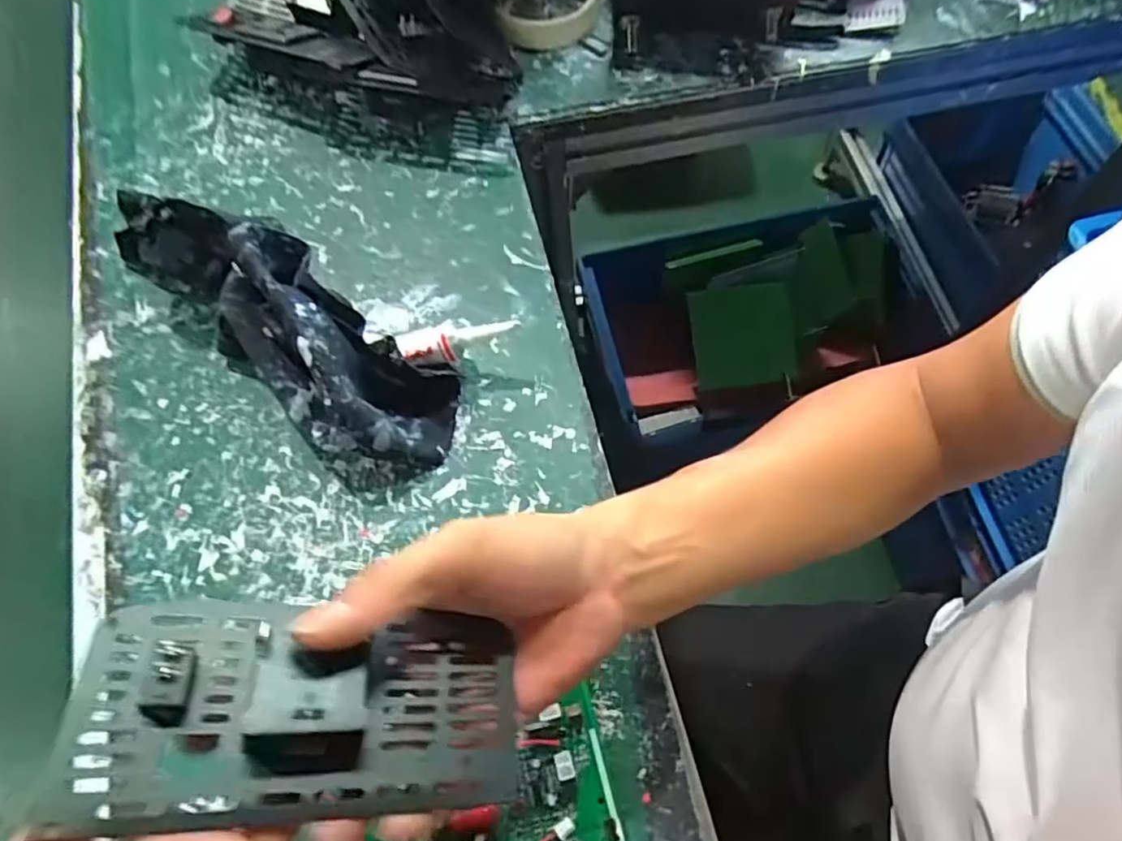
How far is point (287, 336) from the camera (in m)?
0.317
